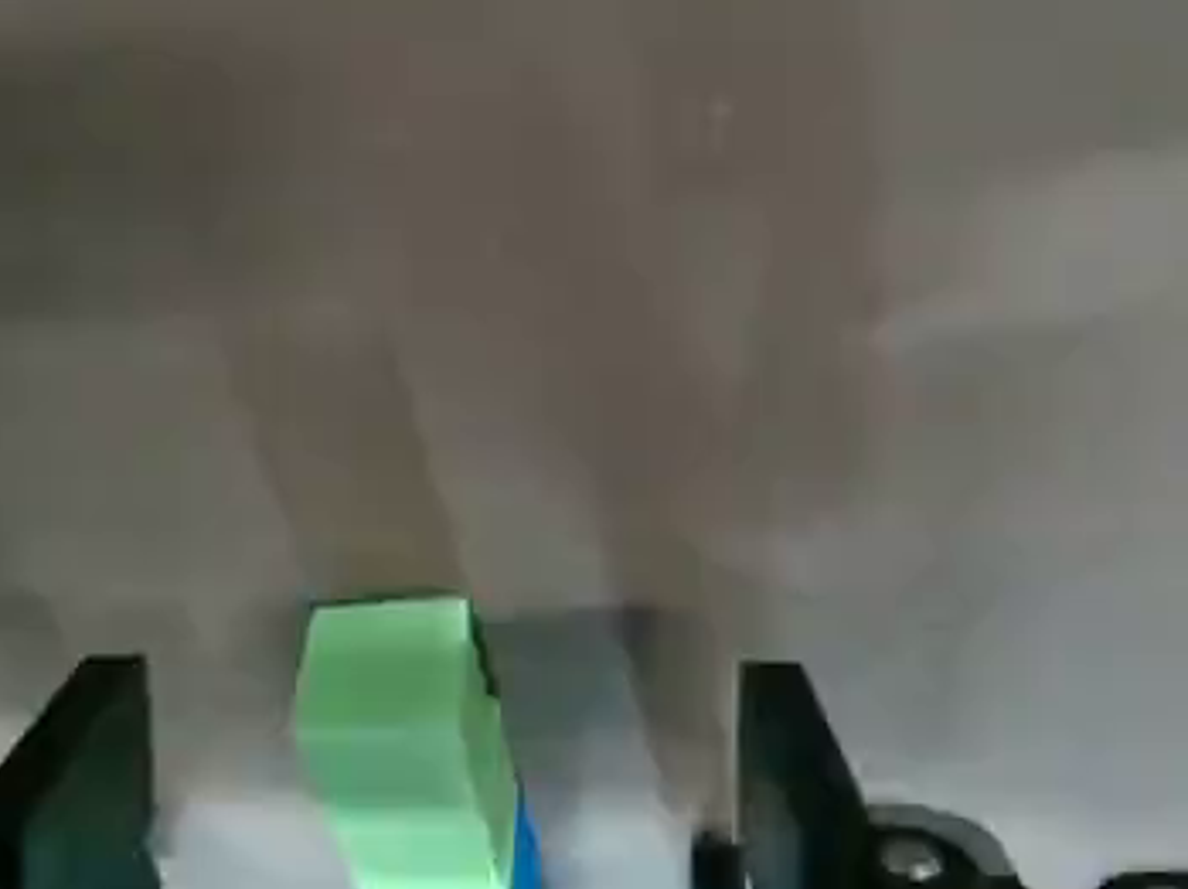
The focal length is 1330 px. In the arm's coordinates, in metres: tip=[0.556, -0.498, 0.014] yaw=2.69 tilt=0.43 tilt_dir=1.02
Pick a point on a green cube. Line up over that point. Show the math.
Green cube: pixel (399, 757)
Spot straight below the gripper: (450, 706)
Error right in the image ≈ -0.004 m
Error up in the image ≈ 0.002 m
Image right, in the arm's axes = (cos(yaw), sin(yaw)) = (cos(2.69), sin(2.69)) = (-0.900, 0.436)
Image up, in the arm's axes = (-sin(yaw), cos(yaw)) = (-0.436, -0.900)
Move = error right · image right + error up · image up = -0.004 · (-0.900, 0.436) + 0.002 · (-0.436, -0.900) = (0.003, -0.004) m
Goal = tip + move = (0.556, -0.498) + (0.003, -0.004) = (0.559, -0.502) m
Distance to move = √(0.003² + (-0.004)²) = 0.005 m
Lined up before the move (within 0.02 m)? 0.005 < 0.02, so yes
